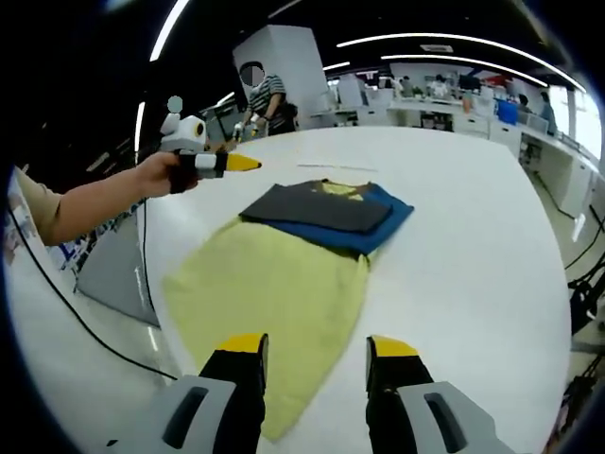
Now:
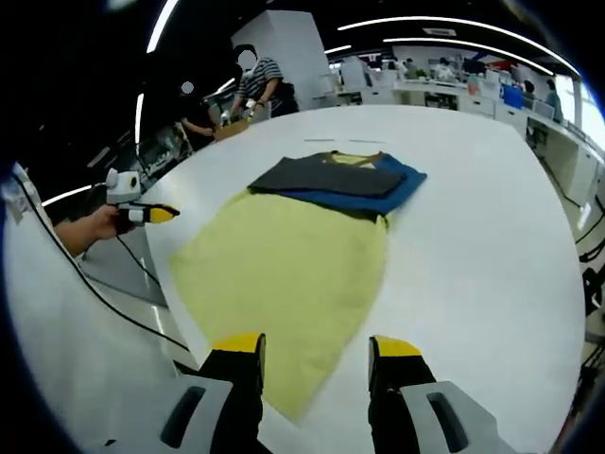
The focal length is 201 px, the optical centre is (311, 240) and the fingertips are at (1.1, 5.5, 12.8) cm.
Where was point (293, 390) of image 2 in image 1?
[275, 417]
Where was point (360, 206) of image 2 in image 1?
[344, 243]
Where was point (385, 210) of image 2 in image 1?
[367, 249]
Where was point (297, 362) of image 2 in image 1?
[278, 394]
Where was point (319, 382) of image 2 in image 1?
[299, 412]
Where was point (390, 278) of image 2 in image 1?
[369, 316]
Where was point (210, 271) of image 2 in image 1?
[200, 300]
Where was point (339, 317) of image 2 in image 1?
[317, 355]
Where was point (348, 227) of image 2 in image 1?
[330, 265]
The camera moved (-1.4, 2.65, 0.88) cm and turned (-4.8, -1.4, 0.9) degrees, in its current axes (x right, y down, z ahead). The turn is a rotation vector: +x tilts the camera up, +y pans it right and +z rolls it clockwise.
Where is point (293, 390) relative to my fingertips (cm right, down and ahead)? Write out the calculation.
Match in image 1: (275, 417)
Lens distortion: too large to triangulate
Estimated depth ≈ 13.5 cm
Right of the camera ≈ -1.5 cm
Down from the camera ≈ 12.8 cm
From the fingertips = (right, down, depth) - fingertips = (-1.5, 12.8, 13.5) - (1.1, 5.5, 12.8) = (-2.6, 7.3, 0.7) cm
Would the fingertips close on that exact spot? no
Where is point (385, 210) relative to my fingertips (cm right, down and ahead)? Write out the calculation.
Match in image 1: (367, 249)
Lens distortion: too large to triangulate
Estimated depth ≈ 23.4 cm
Right of the camera ≈ 9.2 cm
Down from the camera ≈ -3.7 cm
From the fingertips = (right, down, depth) - fingertips = (9.2, -3.7, 23.4) - (1.1, 5.5, 12.8) = (8.1, -9.2, 10.6) cm
Would the fingertips close on that exact spot? no
